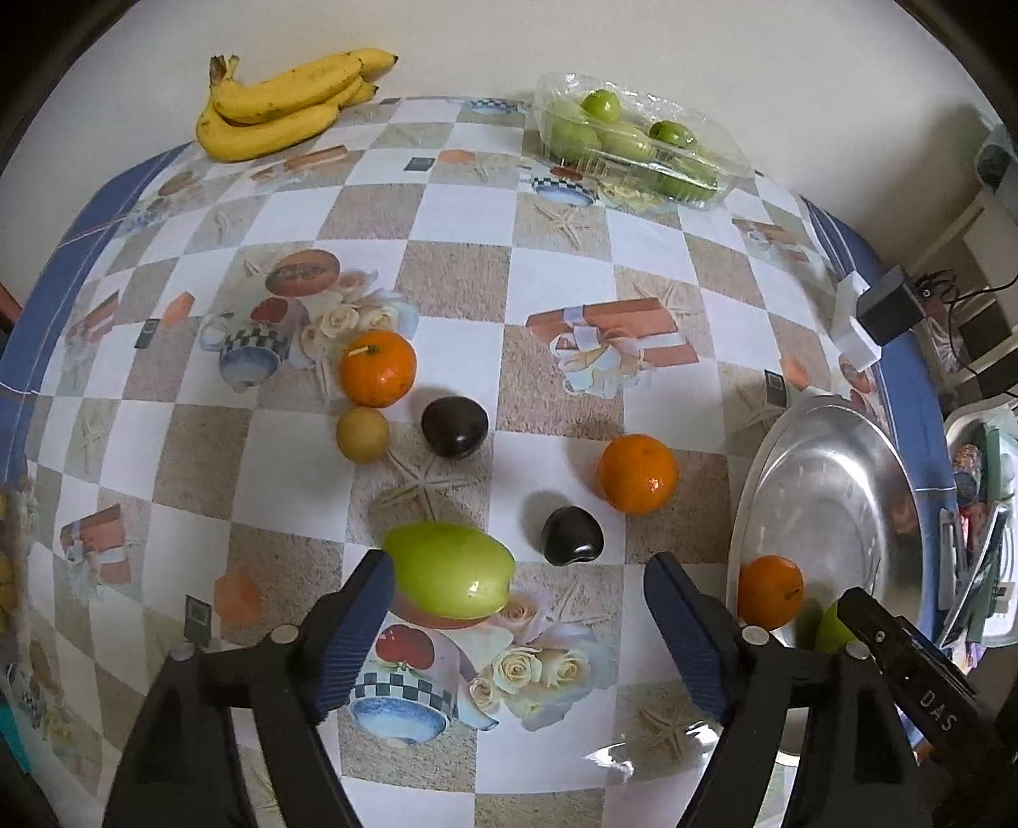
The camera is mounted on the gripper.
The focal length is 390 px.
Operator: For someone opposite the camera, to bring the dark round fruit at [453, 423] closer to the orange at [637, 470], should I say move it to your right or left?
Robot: Left.
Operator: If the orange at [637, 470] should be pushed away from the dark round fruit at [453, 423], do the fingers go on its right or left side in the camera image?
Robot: Left.
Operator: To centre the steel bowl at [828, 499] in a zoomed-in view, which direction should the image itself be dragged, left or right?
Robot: Left.
